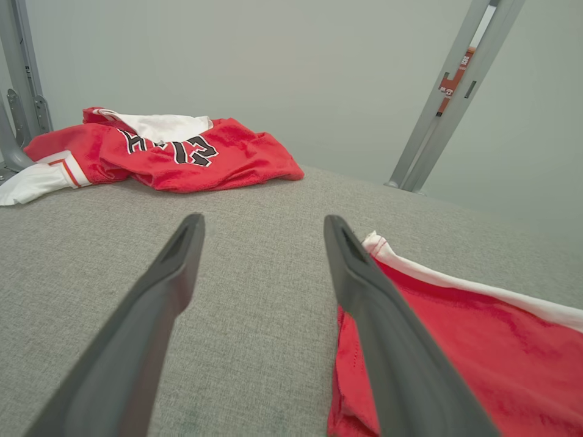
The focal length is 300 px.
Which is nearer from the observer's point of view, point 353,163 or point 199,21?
point 199,21

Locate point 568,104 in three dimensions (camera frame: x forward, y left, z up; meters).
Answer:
(0.612, -0.539, 0.223)

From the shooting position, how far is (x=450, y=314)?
0.25 m

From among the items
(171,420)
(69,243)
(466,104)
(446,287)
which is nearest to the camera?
(171,420)

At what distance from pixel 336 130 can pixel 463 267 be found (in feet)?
1.55

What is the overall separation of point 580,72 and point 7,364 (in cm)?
90.1

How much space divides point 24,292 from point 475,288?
34.7 cm

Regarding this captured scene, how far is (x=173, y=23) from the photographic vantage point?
607mm

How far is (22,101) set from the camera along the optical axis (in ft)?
2.20

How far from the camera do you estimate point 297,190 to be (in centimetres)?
36.5

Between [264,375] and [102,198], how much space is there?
0.23 metres

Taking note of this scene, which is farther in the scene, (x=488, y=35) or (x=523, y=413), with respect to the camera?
(x=488, y=35)

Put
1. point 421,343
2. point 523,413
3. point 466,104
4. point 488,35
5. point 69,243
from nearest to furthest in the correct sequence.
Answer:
point 421,343 < point 523,413 < point 69,243 < point 488,35 < point 466,104

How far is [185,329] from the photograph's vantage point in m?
0.20

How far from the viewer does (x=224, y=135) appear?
43.5 centimetres

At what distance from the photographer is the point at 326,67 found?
24.93 inches

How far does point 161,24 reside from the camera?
2.001 ft

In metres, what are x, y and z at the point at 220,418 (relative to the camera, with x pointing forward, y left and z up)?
(0.165, 0.040, -0.113)

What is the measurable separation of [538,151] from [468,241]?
18.75 inches

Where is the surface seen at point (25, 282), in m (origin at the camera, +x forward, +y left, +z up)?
(0.194, 0.195, -0.048)

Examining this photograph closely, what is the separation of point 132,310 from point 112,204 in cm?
25.6

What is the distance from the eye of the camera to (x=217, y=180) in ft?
1.05

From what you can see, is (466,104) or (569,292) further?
(466,104)
